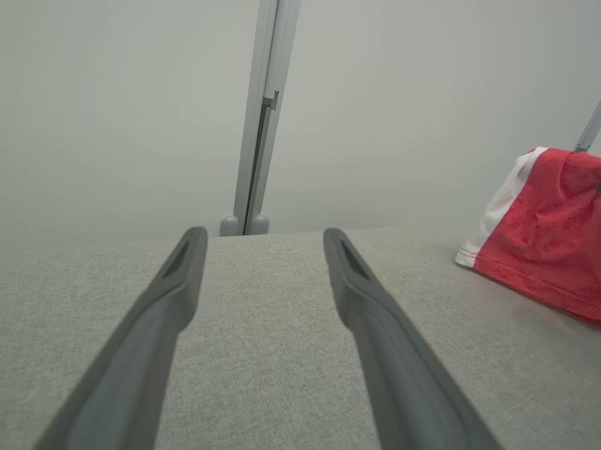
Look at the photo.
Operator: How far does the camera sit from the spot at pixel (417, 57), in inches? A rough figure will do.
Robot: Seen from the camera, the spot at pixel (417, 57) lies at a depth of 25 inches.
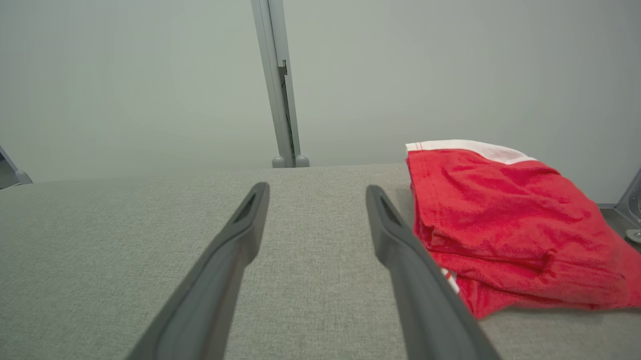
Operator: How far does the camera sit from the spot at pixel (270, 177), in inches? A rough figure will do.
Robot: Seen from the camera, the spot at pixel (270, 177) lies at a depth of 16 inches.
